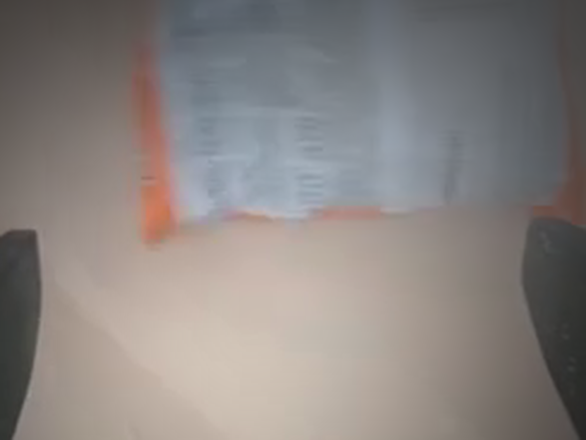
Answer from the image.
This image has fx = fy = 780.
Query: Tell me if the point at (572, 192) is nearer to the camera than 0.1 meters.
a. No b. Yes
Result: a. No
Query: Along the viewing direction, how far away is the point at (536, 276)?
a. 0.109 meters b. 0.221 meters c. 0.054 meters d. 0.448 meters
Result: a. 0.109 meters
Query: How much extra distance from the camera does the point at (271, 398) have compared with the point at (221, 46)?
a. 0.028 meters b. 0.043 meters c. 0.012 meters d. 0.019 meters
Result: b. 0.043 meters
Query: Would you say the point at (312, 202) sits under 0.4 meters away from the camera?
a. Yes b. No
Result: a. Yes
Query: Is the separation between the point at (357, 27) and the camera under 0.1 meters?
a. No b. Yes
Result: a. No
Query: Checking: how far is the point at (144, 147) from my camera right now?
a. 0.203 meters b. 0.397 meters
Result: a. 0.203 meters
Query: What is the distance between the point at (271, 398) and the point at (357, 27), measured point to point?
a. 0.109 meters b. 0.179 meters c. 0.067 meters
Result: a. 0.109 meters
